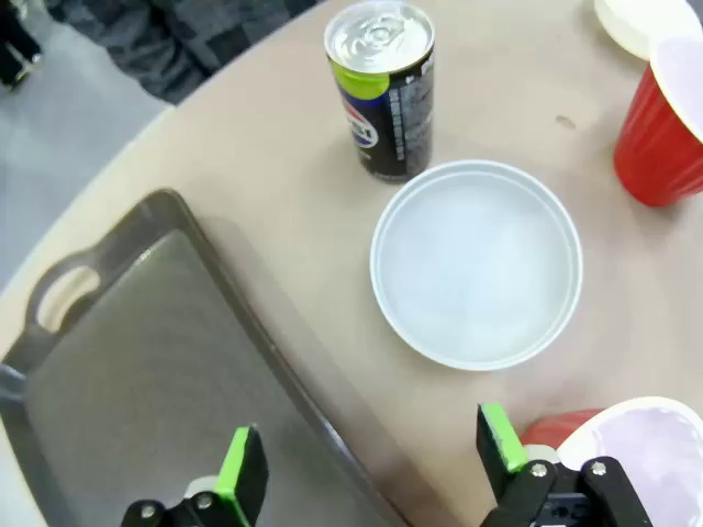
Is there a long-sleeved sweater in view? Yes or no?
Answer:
no
Find a bowl. Give the pixel, then the depth in mm.
Answer:
[475, 265], 243 mm
Locate a red cup and estimate the distance from the camera (mm).
Answer:
[637, 450], 139 mm
Work out which of the spot at [314, 164] and the can is closer to the camera.
Answer:
the can
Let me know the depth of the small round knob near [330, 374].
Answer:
no small round knob in this image
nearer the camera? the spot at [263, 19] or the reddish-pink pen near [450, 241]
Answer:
no reddish-pink pen in this image
